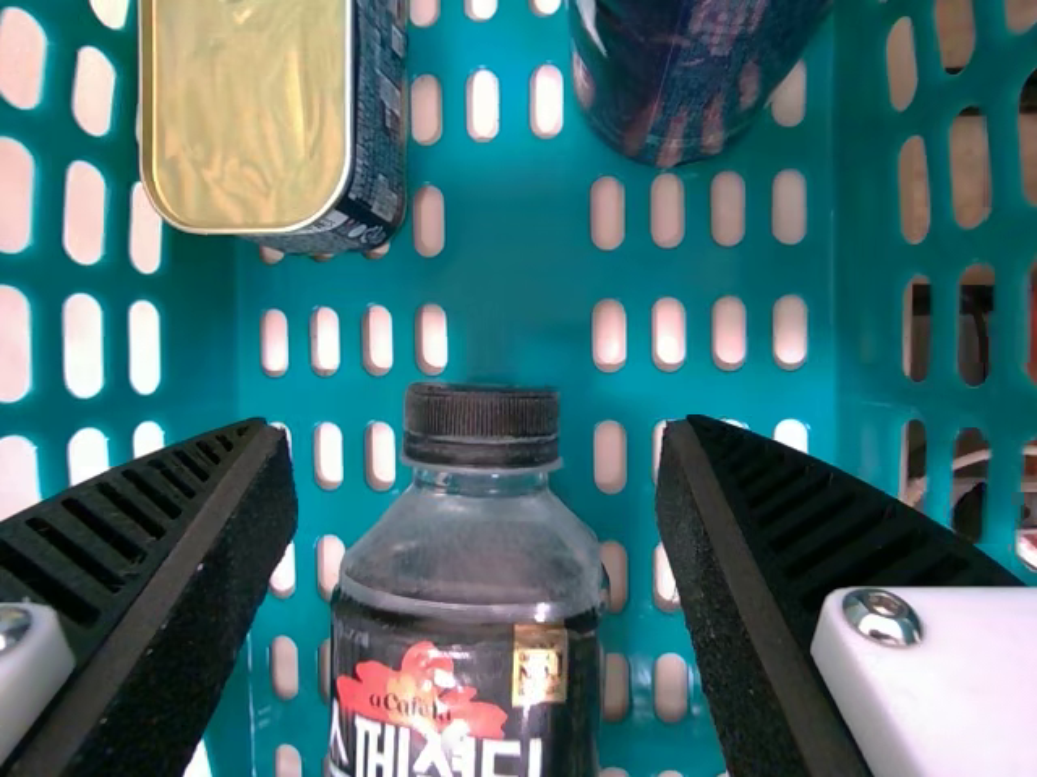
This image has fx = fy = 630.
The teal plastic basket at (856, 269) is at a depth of 178mm.
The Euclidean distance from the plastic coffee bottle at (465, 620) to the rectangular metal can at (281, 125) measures 125mm.
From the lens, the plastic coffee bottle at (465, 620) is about 134mm away.
